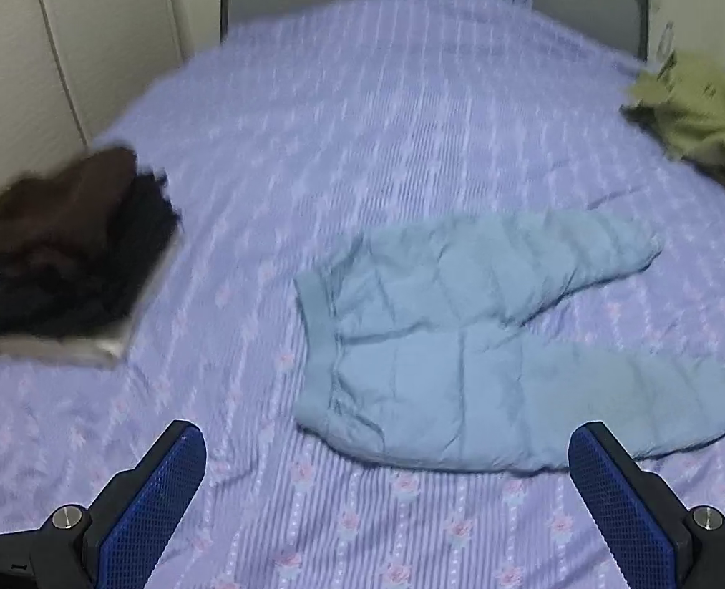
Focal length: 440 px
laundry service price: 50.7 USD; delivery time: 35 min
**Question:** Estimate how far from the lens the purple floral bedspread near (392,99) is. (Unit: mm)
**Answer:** About 894 mm.

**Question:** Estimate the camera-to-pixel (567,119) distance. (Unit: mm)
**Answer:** About 834 mm.

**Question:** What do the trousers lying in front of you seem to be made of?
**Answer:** Quilted, padded fabric

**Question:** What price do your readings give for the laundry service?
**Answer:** The laundry service price is 50.7 USD.

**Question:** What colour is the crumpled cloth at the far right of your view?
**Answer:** Olive green

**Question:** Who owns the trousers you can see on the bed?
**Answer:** Can't tell from the photo

